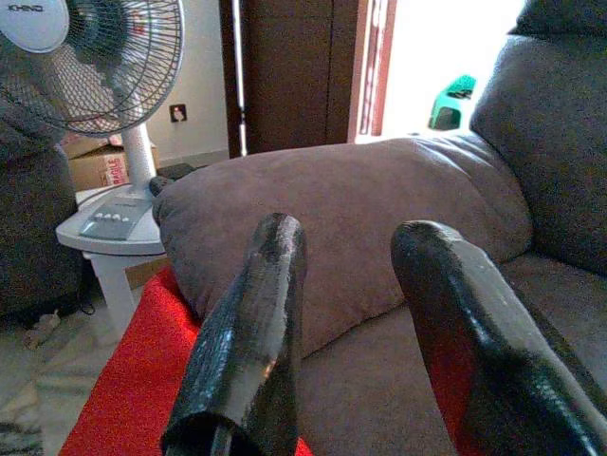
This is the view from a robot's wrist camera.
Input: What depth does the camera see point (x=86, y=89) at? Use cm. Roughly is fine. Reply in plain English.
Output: Estimated at 61 centimetres.
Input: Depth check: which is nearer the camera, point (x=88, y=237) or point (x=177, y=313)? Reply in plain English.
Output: Point (x=177, y=313) is in front.
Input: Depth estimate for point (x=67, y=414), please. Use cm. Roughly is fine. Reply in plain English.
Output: I'd say 81 centimetres.
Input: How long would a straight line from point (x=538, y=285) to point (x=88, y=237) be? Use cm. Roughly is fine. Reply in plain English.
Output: Straight line: 76 centimetres.
